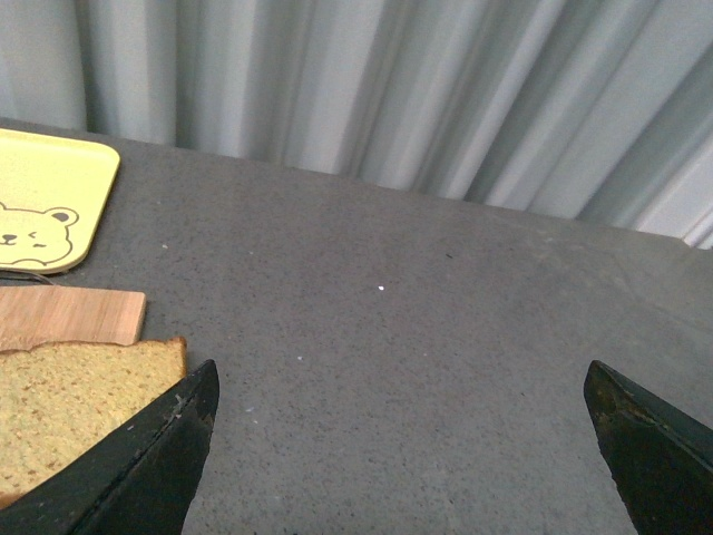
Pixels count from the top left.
What is the distance between the camera and pixel (x=477, y=231)?
around 68.1 centimeters
Roughly how far is pixel (x=575, y=193) from pixel (x=82, y=322) in the actual scene?
around 74.7 centimeters
Judge whether pixel (x=20, y=476) lies more than 20 centimeters away from the camera. Return a boolean.
true
As seen in the photo, which lies farther from the camera: pixel (x=602, y=295) or pixel (x=82, y=322)?
pixel (x=602, y=295)
dist pixel (x=20, y=476) to pixel (x=189, y=410)?
around 25.6 centimeters
how far between pixel (x=228, y=372) and pixel (x=602, y=295)
around 53.7 centimeters
Can you tell if pixel (x=575, y=193) is more than 130 centimeters away from the camera? Return a boolean.
false
If I'm looking through this camera, how far away is pixel (x=228, y=372)?
around 37.0 centimeters
